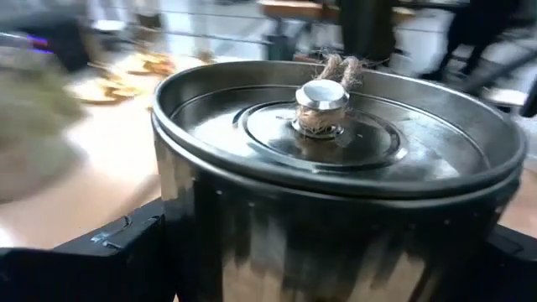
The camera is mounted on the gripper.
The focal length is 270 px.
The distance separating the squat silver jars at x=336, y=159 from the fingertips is 3.9 cm.
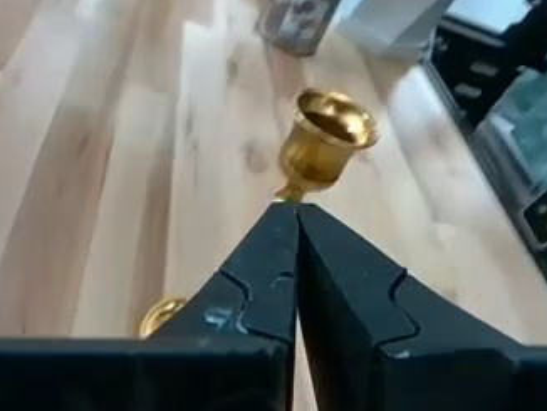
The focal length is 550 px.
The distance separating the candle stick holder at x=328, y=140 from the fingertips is 8.4 cm.
